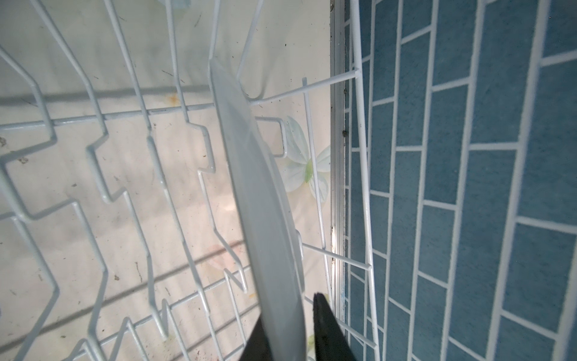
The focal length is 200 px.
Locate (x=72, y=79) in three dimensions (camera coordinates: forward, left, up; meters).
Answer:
(0.142, 0.154, 0.072)

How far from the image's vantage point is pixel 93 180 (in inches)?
6.07

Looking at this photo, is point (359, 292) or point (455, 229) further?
point (359, 292)

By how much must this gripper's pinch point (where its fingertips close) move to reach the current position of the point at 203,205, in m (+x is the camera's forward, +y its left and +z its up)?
(0.106, 0.087, 0.035)

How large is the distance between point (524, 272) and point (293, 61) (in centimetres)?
30.5

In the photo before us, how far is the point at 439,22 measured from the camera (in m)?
0.226

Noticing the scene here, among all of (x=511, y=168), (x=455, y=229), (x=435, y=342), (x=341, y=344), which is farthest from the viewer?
(x=435, y=342)

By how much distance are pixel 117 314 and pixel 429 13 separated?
424 millimetres

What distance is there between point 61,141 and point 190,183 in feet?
0.283

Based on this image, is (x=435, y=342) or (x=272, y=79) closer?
(x=272, y=79)

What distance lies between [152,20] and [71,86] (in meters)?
0.074

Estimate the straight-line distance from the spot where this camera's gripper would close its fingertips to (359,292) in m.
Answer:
0.334

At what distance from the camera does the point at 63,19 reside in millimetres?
136

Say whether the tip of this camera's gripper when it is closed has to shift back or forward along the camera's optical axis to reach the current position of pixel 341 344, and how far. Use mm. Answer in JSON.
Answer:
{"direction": "back", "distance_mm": 30}

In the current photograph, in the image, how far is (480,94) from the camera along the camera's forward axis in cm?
20.3

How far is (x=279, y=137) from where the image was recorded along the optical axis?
238 millimetres

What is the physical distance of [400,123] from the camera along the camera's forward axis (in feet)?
0.902

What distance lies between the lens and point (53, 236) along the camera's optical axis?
146 millimetres

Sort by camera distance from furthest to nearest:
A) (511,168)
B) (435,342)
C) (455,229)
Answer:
(435,342), (455,229), (511,168)

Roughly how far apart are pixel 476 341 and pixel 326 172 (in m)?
0.250

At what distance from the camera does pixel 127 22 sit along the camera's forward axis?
153 millimetres

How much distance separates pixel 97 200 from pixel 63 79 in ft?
0.265

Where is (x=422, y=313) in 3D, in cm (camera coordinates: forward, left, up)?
(27.9, -17.7, -16.0)

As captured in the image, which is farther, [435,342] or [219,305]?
[435,342]

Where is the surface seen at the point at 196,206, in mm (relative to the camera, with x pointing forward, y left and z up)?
(196, 94, -16)

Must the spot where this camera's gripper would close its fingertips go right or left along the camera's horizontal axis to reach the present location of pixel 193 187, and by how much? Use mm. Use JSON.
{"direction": "left", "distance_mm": 94}

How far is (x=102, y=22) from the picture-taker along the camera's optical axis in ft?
0.480
